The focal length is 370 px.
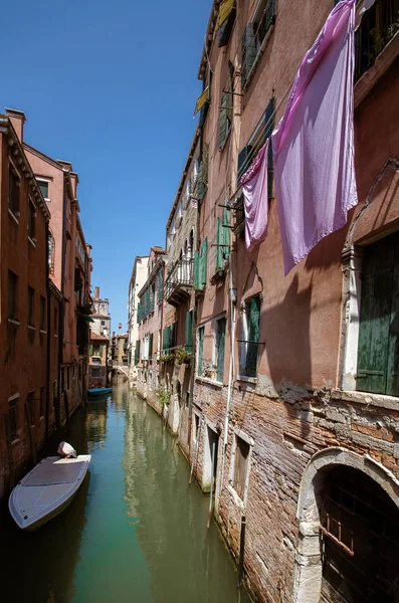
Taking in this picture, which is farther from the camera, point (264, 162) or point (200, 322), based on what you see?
point (200, 322)

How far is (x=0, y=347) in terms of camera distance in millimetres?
7301

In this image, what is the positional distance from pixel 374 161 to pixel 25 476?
29.6 feet

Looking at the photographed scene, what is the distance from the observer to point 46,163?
1628 cm

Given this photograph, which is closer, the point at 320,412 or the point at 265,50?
the point at 320,412

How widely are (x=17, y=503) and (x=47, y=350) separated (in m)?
6.25

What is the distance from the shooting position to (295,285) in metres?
4.75

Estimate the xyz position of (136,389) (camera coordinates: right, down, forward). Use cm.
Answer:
(-568, 789, 3325)

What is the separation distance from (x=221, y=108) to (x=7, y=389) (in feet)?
25.8

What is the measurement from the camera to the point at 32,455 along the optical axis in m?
9.81

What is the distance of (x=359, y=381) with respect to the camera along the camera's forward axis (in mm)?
3516

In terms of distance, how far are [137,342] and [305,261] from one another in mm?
29686

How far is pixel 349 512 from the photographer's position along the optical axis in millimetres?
3740

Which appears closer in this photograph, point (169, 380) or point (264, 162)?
point (264, 162)

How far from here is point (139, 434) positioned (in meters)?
16.5

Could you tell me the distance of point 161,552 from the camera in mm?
7074

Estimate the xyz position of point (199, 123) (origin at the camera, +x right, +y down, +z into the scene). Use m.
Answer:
(0.00, -6.04, 12.54)

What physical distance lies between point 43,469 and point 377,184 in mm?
9288

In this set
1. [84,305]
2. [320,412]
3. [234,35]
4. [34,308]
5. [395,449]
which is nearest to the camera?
[395,449]

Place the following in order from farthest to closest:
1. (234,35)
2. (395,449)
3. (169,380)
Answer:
(169,380) → (234,35) → (395,449)

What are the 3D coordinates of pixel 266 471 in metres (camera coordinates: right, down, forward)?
(0.97, 2.45, 5.32)

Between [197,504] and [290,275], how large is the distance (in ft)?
21.8

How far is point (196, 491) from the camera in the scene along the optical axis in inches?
373
